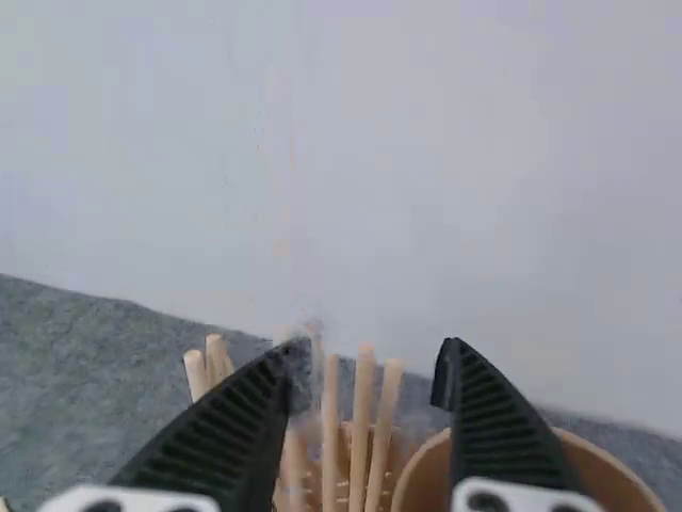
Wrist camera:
Is the spot at (163,357) or the spot at (269,197) the nearer one?

spot at (269,197)

Is the spot at (77,453) or the spot at (151,335) the nearer one?

spot at (77,453)

Is the spot at (478,203) or the spot at (187,385) the nearer one?

spot at (478,203)

The spot at (426,344) — depth, in cm? Just the number.

36.5

How much distance lies between the spot at (426,344) and the spot at (77,453), point to point, in cm? Just the number.

25.0

How far are the spot at (163,357) and the spot at (151,335) from each other, in cm? Just the number.

2.7

Compute the norm of the vector from the spot at (269,197) to the spot at (478,203). Give it in cm. Just the number.

13.3

